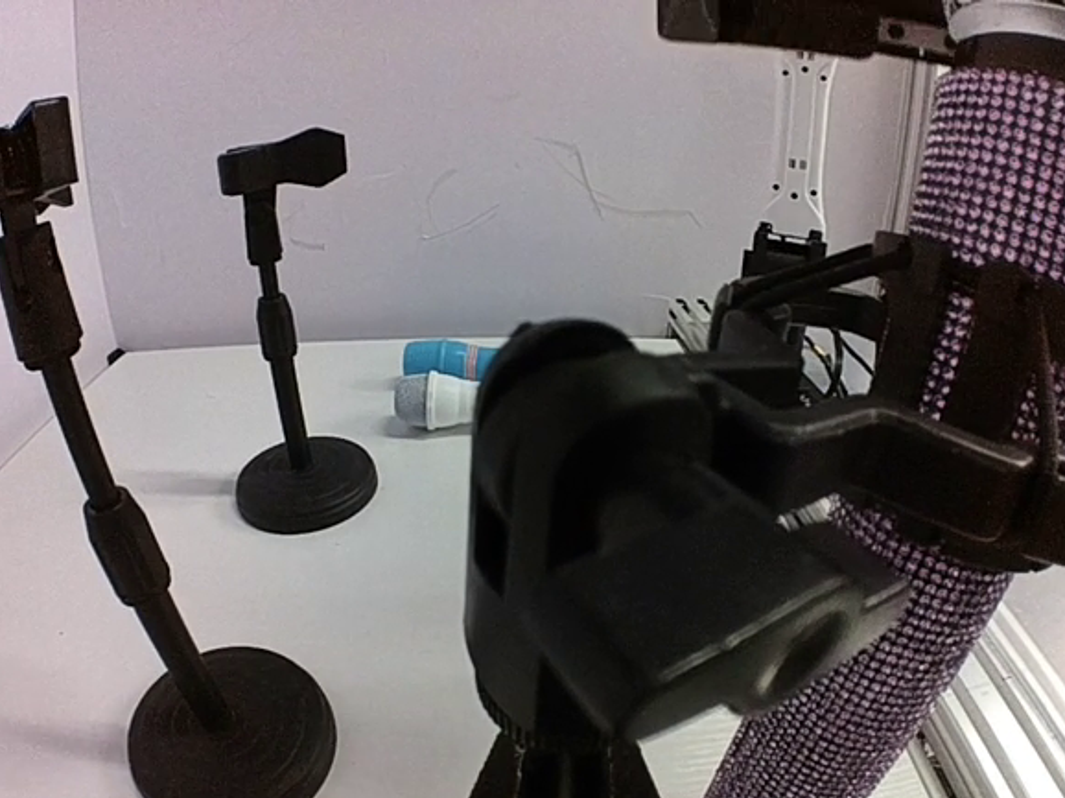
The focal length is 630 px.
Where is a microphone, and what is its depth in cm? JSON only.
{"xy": [435, 400], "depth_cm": 50.1}
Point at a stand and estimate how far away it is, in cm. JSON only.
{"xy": [308, 483], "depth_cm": 42.7}
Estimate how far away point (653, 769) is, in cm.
26.2
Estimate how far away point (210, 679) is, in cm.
23.6
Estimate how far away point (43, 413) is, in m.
0.544
